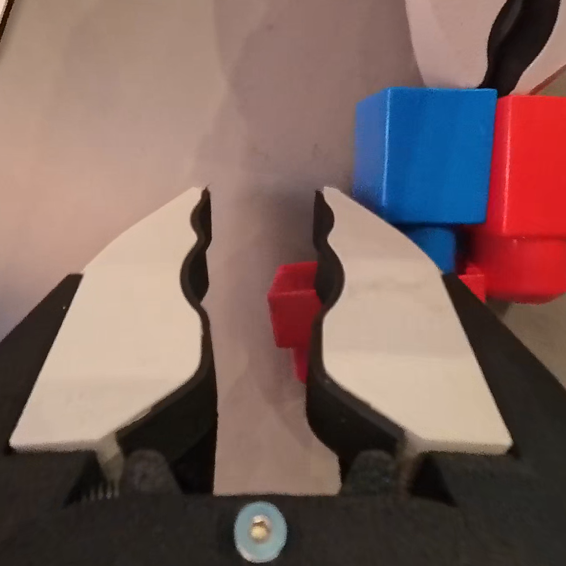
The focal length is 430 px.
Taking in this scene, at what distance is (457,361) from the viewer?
0.08 metres

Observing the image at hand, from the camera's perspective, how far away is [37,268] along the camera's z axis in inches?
7.10

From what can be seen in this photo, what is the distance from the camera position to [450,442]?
67mm

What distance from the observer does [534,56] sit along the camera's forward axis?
0.351ft

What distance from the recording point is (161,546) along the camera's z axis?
0.169 ft

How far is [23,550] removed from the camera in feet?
0.17

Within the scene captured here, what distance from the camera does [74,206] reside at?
17.3 cm

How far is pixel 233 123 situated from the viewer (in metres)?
0.16

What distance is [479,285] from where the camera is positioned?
0.13 metres
